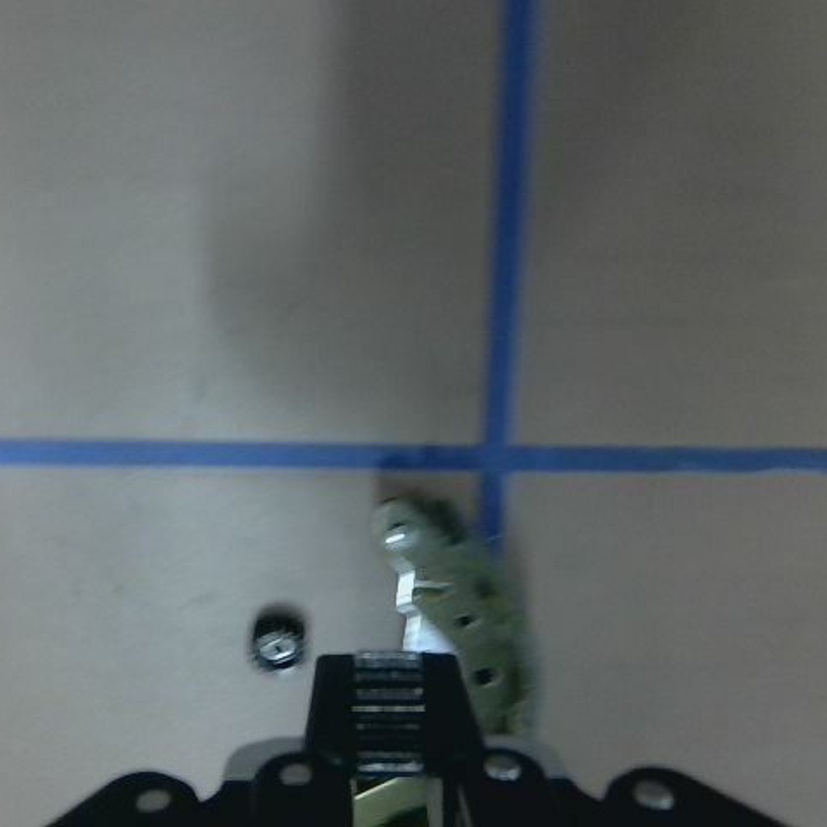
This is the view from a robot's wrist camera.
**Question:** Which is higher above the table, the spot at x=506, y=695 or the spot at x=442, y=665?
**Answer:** the spot at x=442, y=665

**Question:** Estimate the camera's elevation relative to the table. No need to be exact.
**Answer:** approximately 0.23 m

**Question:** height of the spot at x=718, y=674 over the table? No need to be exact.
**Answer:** approximately 0.00 m

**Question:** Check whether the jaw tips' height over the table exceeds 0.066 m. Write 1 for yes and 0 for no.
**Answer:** 1

